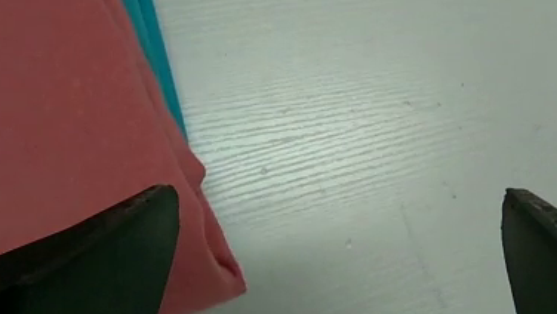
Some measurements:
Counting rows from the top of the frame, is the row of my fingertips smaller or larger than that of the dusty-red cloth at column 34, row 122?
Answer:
larger
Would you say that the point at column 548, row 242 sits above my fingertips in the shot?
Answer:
no
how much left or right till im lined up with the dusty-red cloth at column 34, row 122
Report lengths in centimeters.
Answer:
11.8 left
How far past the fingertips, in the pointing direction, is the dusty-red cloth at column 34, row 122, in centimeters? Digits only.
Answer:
6.0
